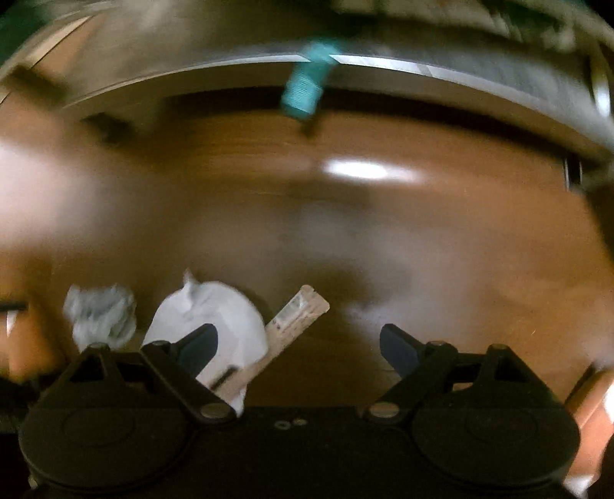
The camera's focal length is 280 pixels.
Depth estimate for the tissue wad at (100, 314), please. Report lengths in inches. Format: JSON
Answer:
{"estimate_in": 8.8}
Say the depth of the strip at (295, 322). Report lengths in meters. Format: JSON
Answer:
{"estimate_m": 0.236}
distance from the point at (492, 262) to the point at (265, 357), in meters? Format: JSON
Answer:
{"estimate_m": 0.221}
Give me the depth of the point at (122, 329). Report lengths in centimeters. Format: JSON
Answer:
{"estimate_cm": 23.3}
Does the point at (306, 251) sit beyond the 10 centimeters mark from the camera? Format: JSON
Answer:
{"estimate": true}
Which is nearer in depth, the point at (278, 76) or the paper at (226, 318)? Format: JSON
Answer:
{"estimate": "point at (278, 76)"}
